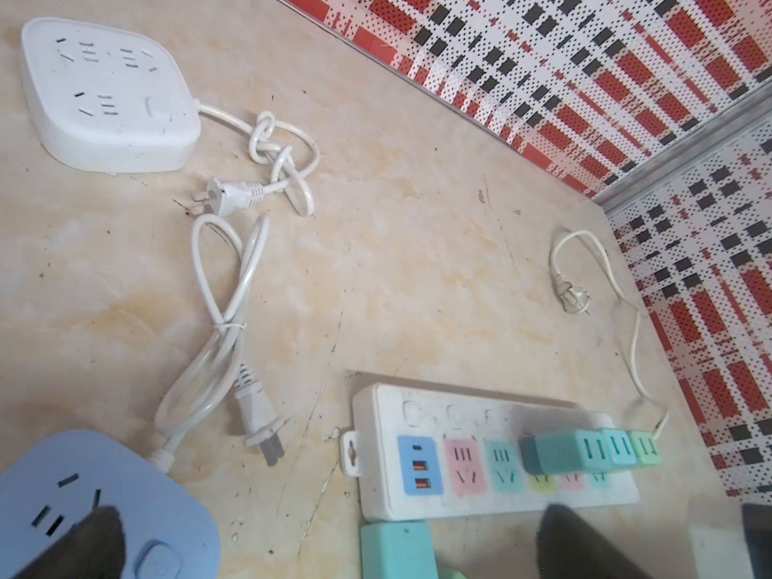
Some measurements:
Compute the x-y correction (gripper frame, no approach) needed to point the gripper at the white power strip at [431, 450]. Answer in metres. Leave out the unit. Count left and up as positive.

(-0.070, -0.131)

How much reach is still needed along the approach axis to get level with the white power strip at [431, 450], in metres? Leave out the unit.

0.147

